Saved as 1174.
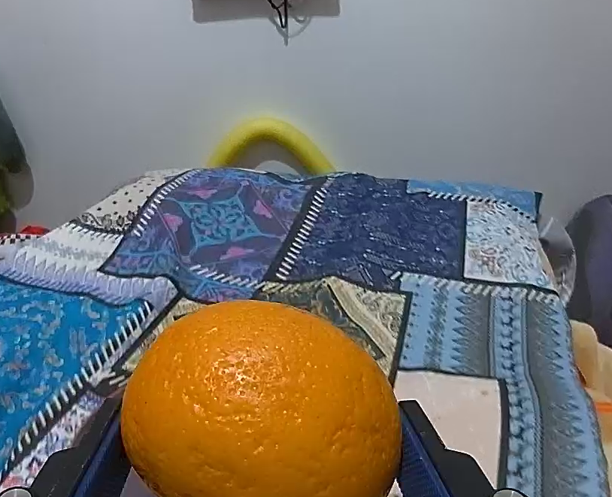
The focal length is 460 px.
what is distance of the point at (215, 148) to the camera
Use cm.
139 cm.
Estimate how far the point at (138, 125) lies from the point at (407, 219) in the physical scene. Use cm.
110 cm.
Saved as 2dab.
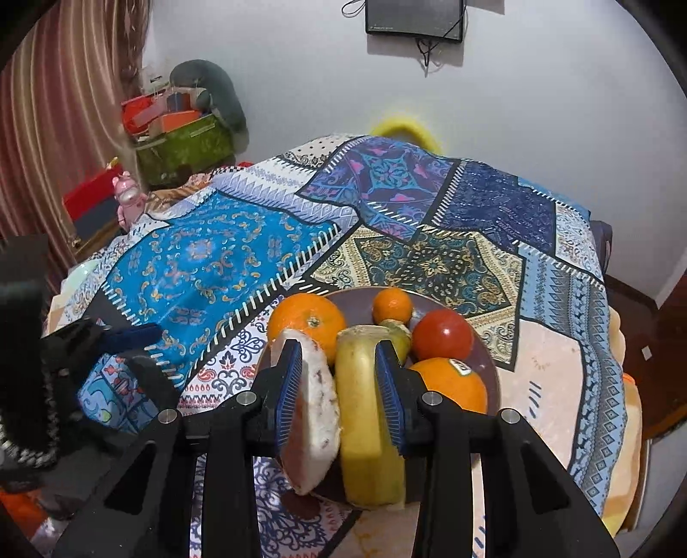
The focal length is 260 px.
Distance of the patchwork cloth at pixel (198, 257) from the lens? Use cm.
28 cm.
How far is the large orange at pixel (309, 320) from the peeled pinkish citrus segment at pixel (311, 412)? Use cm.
7 cm.
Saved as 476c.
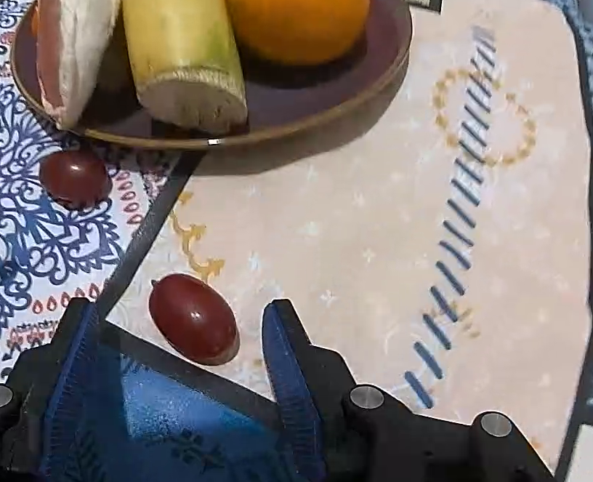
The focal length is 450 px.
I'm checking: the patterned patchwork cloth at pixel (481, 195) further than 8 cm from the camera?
Yes.
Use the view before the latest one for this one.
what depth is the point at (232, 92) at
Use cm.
107 cm.
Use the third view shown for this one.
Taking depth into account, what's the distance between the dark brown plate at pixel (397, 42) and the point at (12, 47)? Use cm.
18 cm.
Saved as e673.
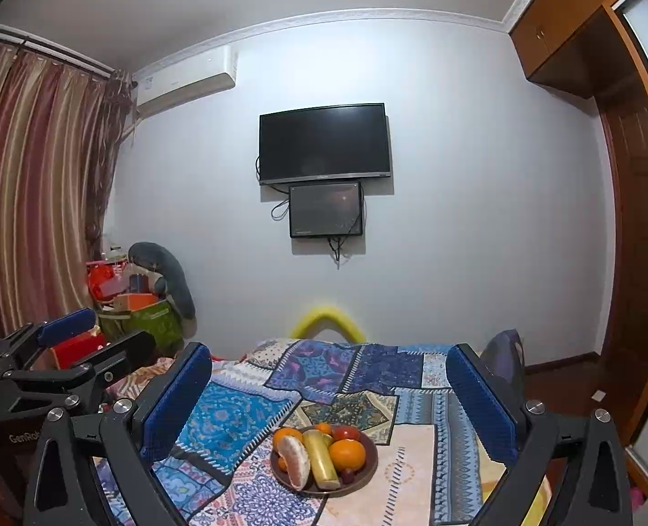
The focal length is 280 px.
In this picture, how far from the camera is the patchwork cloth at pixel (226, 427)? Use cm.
49 cm.
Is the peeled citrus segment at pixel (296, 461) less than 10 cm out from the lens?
No.
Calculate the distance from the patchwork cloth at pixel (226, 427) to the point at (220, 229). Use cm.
135 cm.
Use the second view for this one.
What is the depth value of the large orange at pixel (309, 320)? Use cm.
18 cm.
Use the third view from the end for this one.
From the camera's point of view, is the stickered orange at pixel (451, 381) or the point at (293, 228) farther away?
The point at (293, 228).
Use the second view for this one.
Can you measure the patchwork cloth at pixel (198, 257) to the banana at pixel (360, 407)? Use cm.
25 cm.
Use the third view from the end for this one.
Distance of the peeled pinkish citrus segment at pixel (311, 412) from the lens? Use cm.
12 cm.
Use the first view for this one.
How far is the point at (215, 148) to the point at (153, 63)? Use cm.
33 cm.
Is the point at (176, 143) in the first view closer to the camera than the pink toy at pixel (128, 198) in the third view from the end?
No.
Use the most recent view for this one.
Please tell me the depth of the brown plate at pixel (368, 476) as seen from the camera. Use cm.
37 cm.
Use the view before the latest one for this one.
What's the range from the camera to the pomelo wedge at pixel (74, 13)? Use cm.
12 cm.
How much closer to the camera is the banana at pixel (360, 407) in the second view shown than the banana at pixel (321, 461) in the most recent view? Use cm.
23 cm.
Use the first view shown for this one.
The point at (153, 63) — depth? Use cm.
127 cm.
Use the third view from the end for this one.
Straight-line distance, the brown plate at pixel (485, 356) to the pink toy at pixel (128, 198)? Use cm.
97 cm.
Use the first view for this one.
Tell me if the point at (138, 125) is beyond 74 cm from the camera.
Yes.
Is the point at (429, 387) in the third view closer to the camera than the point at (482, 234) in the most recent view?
Yes.
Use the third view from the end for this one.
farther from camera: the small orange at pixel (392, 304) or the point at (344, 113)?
The point at (344, 113).
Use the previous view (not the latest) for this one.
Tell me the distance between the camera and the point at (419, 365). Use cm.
14 cm.
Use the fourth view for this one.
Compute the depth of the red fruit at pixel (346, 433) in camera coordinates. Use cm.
45 cm.
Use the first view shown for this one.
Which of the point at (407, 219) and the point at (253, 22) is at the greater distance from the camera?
The point at (253, 22).
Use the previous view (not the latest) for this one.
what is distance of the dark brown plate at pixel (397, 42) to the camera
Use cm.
18 cm.
